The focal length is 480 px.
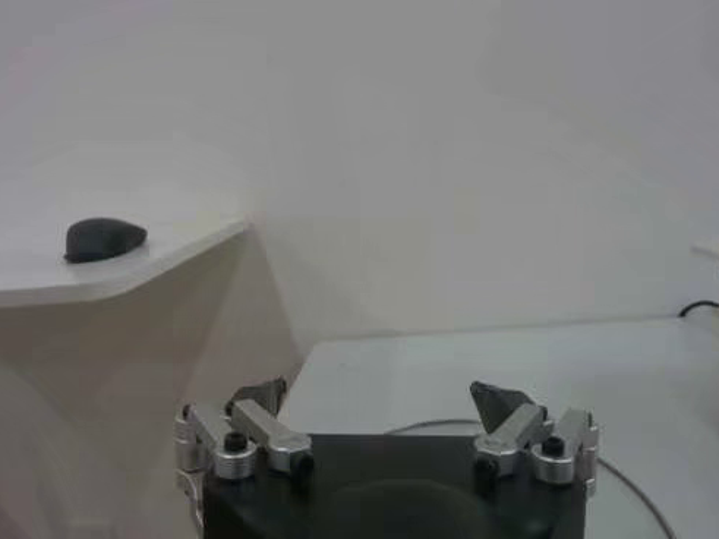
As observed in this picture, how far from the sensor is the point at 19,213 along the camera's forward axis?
742mm

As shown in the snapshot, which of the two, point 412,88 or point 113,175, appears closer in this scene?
point 412,88

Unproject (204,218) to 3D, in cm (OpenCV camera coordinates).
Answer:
(-23.2, -7.5, 71.9)

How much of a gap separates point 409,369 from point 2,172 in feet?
2.21

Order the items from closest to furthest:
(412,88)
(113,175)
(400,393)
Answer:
(400,393), (412,88), (113,175)

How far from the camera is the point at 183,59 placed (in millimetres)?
658

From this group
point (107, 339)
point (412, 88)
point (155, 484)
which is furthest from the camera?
point (155, 484)

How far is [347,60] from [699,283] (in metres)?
0.59

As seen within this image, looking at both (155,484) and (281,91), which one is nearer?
(281,91)

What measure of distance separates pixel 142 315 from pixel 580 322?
26.99 inches

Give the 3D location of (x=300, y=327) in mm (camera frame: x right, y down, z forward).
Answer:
(-93, 91, 763)

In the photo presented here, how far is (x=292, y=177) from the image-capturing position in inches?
27.34

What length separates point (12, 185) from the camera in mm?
729

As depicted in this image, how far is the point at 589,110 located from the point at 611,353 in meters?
0.32

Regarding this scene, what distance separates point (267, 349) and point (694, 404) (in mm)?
574

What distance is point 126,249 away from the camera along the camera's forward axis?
0.52 meters

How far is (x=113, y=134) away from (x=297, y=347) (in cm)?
41.9

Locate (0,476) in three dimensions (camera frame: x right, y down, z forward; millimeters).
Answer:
(-684, 395, 911)

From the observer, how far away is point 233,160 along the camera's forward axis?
694mm

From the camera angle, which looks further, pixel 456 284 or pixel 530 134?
pixel 456 284

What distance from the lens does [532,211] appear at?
68.0cm

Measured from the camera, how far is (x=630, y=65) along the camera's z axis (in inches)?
24.31

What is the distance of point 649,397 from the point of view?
1.672ft
